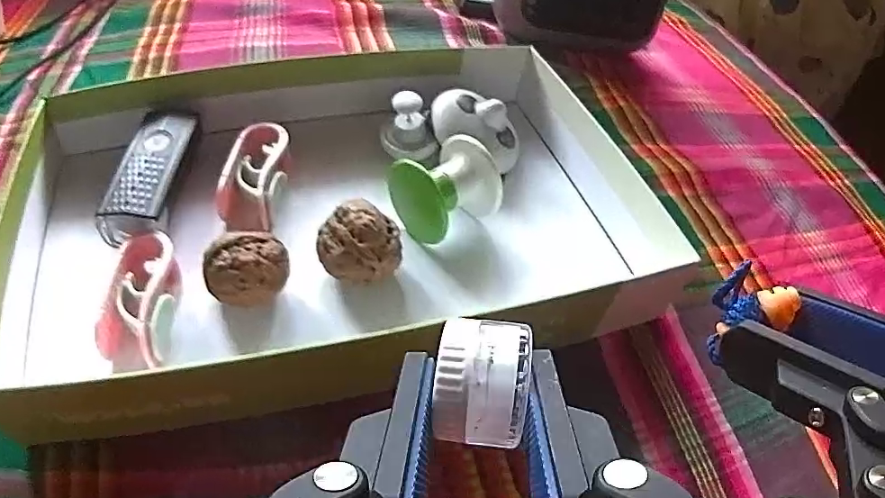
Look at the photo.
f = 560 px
is the remote left or right of the green-edged box located at column 315, row 381 in this picture? Left
State whether the small white round jar lies to the right or left of the remote as seen in the image. Right
is the small white round jar down or up from the remote in the frame Down
Moving the remote toward the green-and-white spool: is that a move to the left or to the right in this view? Right
From the small white round jar, which vertical direction in the image leads to the green-and-white spool? Say up or down. Up
The small white round jar narrower than 4 cm? True or false? True
With the camera as the reference point, is the small white round jar farther or closer than the green-and-white spool? Closer
